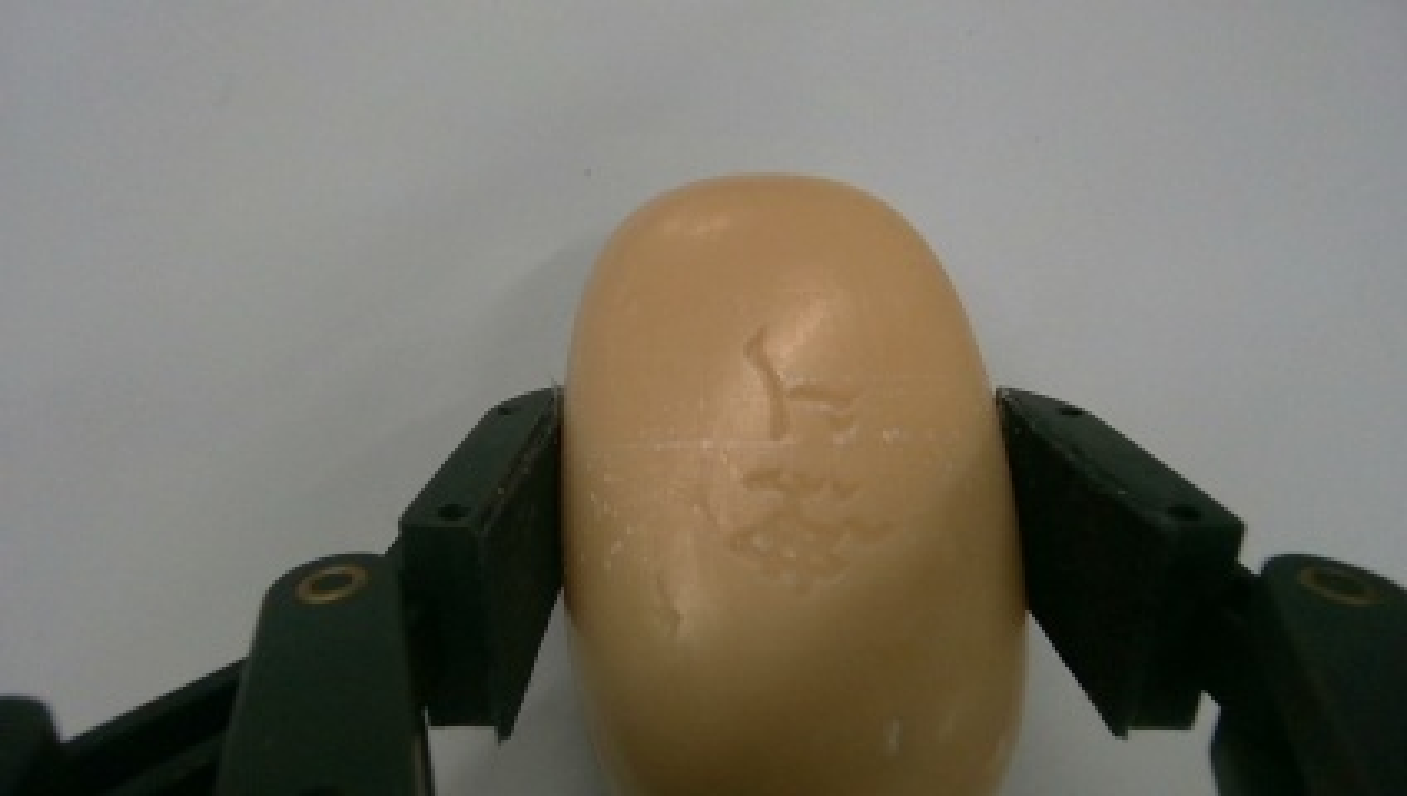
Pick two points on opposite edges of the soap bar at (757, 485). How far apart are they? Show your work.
Physical span ≈ 5.3 cm
Opposite edges: (565, 485), (1007, 485)
Span in the image = 1007 − 565 = 442 px
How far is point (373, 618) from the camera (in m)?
0.061
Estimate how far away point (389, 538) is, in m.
0.117
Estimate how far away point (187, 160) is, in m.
0.143
